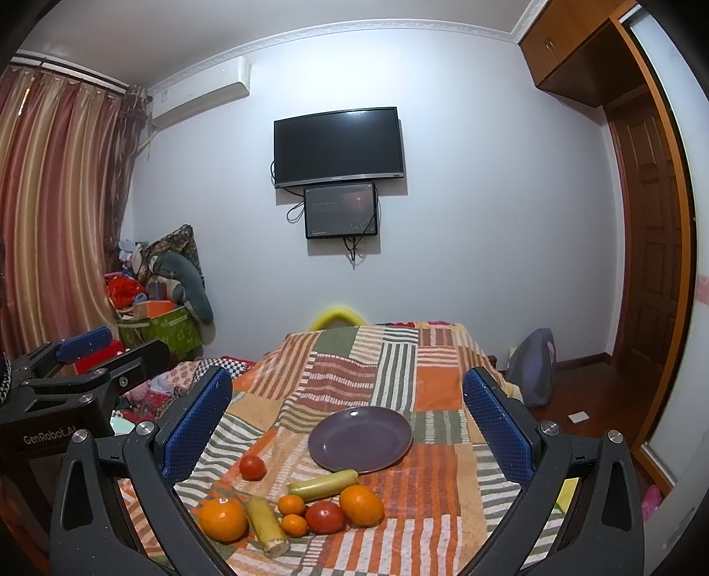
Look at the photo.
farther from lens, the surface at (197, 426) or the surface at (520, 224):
The surface at (520, 224)
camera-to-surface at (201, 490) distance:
0.31 m
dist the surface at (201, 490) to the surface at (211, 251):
1.58 m
